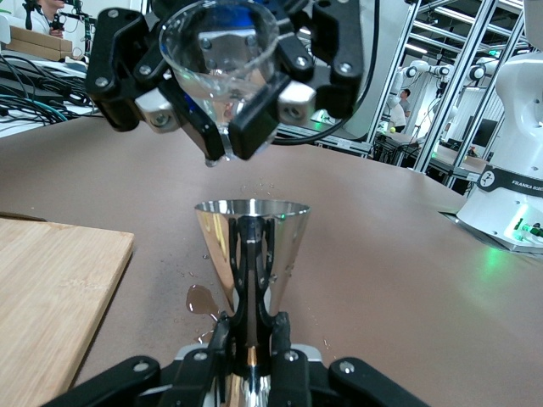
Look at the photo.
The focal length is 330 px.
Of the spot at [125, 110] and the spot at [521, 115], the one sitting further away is the spot at [521, 115].
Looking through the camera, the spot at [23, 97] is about 757 millimetres away.
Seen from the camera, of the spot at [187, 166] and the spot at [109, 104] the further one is the spot at [187, 166].
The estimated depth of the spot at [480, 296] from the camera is 450 millimetres.
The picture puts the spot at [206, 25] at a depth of 188 millimetres.
